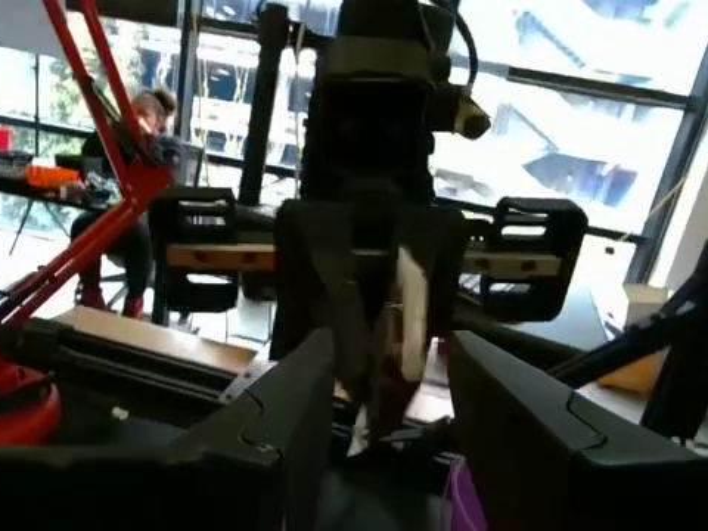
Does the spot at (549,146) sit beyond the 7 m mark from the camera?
No

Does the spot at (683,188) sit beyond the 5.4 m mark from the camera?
No

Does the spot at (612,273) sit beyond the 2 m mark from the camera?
Yes

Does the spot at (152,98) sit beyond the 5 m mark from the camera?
No

